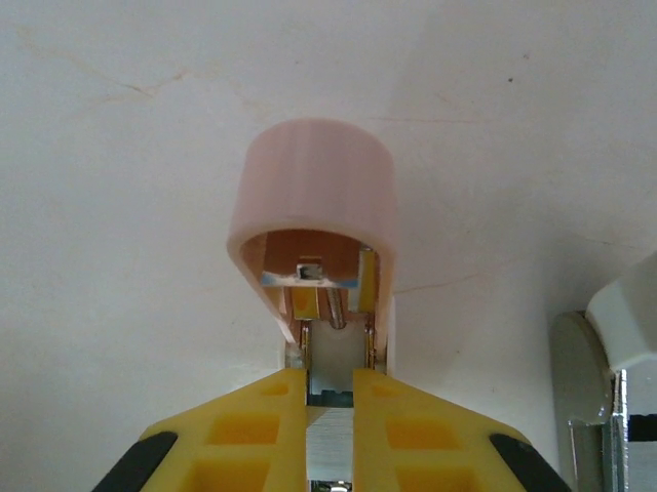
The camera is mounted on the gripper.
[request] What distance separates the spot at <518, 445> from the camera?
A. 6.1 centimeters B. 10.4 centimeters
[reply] A
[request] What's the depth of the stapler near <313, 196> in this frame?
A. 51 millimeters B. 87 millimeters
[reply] A
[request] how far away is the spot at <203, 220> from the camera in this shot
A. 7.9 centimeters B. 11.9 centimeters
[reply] B
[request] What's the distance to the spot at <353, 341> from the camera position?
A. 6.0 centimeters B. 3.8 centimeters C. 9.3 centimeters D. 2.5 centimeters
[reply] C
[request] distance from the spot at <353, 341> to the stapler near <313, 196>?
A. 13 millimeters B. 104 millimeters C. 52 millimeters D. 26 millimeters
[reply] C
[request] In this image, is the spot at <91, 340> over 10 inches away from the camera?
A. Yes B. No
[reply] B
